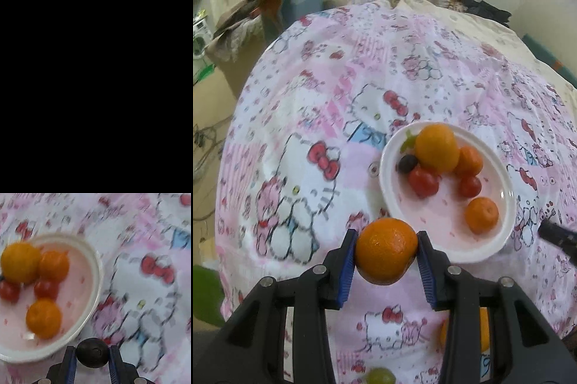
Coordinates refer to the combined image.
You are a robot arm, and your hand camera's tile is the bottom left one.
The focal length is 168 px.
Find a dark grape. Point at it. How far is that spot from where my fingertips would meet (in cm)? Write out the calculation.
Where the fingertips would meet: pixel (93, 355), depth ~ 12.9 cm
Dark grape: pixel (93, 353), depth ~ 12.0 cm
Ahead = object depth - fingertip depth = 12.0 - 12.9 = -0.9 cm
Right of the fingertips ~ -0.1 cm
Down from the fingertips ~ -0.4 cm
Distance = sqrt(ahead**2 + right**2 + down**2) = sqrt((-0.9)**2 + (-0.1)**2 + (-0.4)**2) = 1.0 cm
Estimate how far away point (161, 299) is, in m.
0.16
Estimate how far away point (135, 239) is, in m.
0.20
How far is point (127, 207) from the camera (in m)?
0.24
